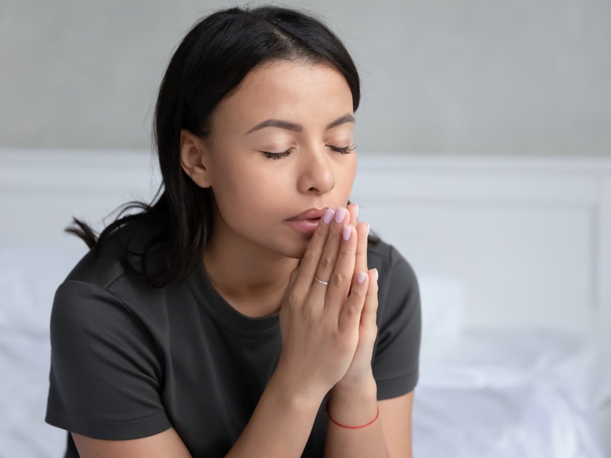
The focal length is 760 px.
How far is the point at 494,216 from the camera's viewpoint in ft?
7.29

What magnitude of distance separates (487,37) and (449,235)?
0.60m

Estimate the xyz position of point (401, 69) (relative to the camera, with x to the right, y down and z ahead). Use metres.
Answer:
(0.30, -0.49, 2.34)

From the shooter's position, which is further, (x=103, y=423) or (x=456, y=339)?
(x=456, y=339)

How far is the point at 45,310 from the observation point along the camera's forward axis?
2.02 m

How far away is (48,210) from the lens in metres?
2.54

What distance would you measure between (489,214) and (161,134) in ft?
4.48

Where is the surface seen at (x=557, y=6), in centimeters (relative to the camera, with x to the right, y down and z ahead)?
(73, -65, 221)

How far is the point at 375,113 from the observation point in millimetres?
2381

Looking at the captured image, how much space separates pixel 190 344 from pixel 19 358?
0.91 meters

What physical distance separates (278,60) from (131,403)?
50 centimetres

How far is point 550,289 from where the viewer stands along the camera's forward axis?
220 centimetres

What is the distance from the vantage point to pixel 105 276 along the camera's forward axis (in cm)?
106

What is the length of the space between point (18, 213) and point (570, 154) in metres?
1.80

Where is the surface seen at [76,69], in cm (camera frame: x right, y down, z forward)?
(-79, -55, 260)

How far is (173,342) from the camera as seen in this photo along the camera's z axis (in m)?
1.08

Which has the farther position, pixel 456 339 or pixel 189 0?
pixel 189 0

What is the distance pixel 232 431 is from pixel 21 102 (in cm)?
194

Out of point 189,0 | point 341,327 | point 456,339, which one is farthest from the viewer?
point 189,0

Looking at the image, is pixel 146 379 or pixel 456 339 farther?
pixel 456 339

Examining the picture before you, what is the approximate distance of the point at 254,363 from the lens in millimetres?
1127

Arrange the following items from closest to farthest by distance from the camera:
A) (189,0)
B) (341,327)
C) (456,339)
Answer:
(341,327) < (456,339) < (189,0)

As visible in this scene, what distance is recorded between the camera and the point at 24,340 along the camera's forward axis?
74.5 inches
